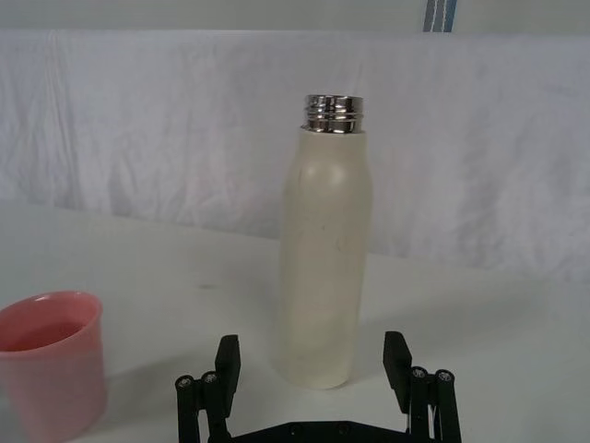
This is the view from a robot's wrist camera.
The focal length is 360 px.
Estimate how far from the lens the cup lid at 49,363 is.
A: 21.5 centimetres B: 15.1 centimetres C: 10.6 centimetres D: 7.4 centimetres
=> A
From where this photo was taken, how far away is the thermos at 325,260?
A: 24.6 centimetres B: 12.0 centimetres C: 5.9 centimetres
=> A
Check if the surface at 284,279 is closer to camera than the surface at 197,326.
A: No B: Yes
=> B
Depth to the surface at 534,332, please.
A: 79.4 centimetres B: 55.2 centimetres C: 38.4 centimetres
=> C
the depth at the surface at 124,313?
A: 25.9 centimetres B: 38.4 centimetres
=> B
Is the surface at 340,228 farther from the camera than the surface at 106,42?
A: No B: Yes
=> A
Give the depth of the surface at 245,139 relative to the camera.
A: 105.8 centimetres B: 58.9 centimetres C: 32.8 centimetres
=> B
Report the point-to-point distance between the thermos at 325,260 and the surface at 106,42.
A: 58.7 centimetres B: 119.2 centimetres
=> A
